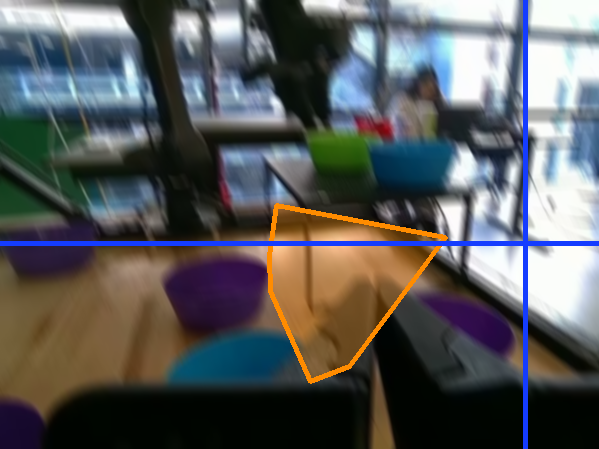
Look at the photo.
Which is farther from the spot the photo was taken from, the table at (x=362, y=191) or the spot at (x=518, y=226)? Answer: spot at (x=518, y=226)
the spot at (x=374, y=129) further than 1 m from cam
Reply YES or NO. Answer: YES
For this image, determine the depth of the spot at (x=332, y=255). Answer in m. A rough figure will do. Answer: 0.6
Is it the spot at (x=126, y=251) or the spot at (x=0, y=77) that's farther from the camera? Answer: spot at (x=0, y=77)
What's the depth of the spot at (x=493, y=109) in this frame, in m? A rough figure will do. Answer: 3.6
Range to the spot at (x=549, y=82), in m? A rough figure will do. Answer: 3.9
